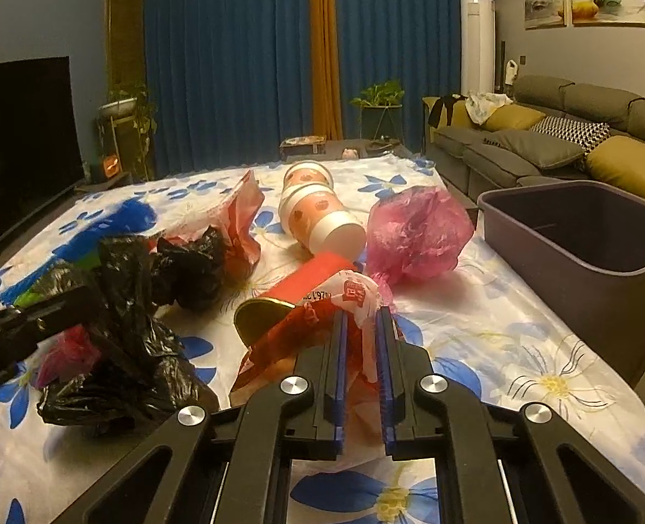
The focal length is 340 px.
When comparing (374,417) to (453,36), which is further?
(453,36)

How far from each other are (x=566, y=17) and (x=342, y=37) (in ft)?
6.86

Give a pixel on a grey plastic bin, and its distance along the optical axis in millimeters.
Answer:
(592,231), 378 millimeters

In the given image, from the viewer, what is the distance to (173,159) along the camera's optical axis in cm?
324.8

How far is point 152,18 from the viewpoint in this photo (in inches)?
97.22

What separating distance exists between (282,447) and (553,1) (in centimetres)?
324.0

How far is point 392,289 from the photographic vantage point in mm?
307

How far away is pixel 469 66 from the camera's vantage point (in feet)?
8.87

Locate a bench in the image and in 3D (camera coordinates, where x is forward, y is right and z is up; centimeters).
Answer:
[554, 362], at (19.9, 16.8, -7.9)

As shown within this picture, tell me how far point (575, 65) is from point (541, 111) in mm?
511

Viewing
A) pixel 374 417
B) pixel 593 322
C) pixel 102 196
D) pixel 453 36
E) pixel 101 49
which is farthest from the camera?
pixel 453 36

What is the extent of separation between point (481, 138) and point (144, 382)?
238.8cm

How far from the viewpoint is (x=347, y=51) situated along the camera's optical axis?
2827 millimetres

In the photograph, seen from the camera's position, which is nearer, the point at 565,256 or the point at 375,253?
the point at 565,256

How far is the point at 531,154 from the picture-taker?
5.016 ft

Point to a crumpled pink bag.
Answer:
[418,231]

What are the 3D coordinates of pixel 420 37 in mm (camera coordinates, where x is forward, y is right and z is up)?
(2742, 940, 2256)

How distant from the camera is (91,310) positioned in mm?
144

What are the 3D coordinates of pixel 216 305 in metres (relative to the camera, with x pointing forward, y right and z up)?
(0.305, -0.100, -0.042)

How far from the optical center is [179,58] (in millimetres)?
2727
